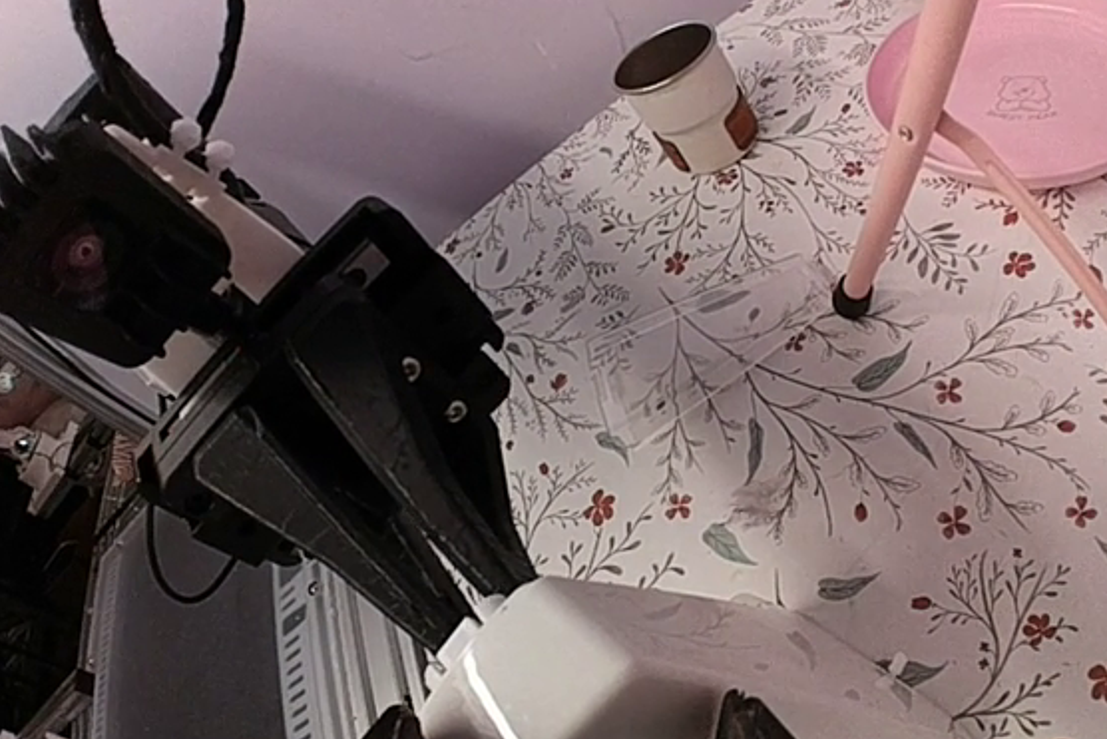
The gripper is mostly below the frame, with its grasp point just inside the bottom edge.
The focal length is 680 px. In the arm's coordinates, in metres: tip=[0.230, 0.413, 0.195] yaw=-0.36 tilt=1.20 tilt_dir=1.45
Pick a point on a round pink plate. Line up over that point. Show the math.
Round pink plate: pixel (1068, 80)
Going straight down, the gripper lands at: (573, 733)
Offset right in the picture: about 0.250 m
Offset up in the picture: about 0.306 m
Picture right, in the arm's axes = (cos(yaw), sin(yaw)) = (cos(-0.36), sin(-0.36)) = (0.936, -0.352)
Picture up, in the arm's axes = (-sin(yaw), cos(yaw)) = (0.352, 0.936)
Move = offset right * picture right + offset up * picture up = 0.250 * (0.936, -0.352) + 0.306 * (0.352, 0.936) = (0.342, 0.198) m
New position = tip + move = (0.230, 0.413) + (0.342, 0.198) = (0.572, 0.611) m
Length of the move = sqrt(0.342^2 + 0.198^2) = 0.395 m
Lined up already (within 0.02 m)? 0.395 >= 0.02, so no
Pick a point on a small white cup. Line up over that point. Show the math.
Small white cup: pixel (677, 80)
Going straight down, the gripper lands at: (573, 733)
Offset right in the picture: about 0.025 m
Offset up in the picture: about 0.366 m
Picture right, in the arm's axes = (cos(yaw), sin(yaw)) = (cos(-0.36), sin(-0.36)) = (0.936, -0.352)
Picture up, in the arm's axes = (-sin(yaw), cos(yaw)) = (0.352, 0.936)
Move = offset right * picture right + offset up * picture up = 0.025 * (0.936, -0.352) + 0.366 * (0.352, 0.936) = (0.152, 0.334) m
New position = tip + move = (0.230, 0.413) + (0.152, 0.334) = (0.382, 0.747) m
Length of the move = sqrt(0.152^2 + 0.334^2) = 0.367 m
Lined up already (within 0.02 m)? 0.367 >= 0.02, so no
